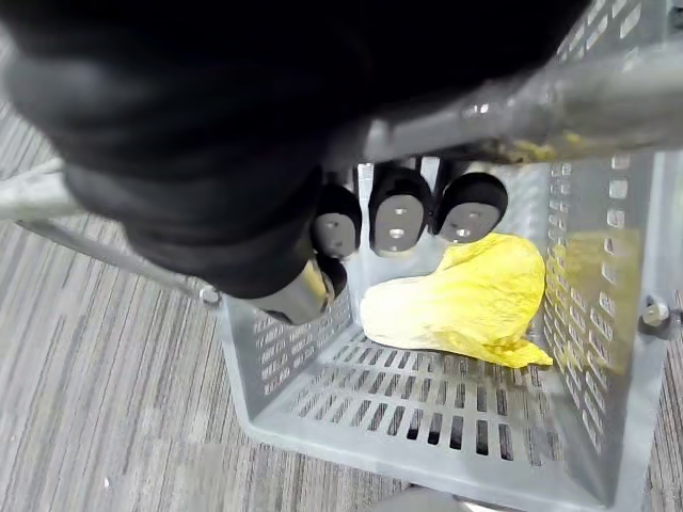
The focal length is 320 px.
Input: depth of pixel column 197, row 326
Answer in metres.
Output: 0.820 m
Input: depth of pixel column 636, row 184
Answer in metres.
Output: 0.133 m
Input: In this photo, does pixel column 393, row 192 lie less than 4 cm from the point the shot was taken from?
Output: Nope
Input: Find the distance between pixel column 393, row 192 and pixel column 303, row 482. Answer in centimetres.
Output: 69.5 cm
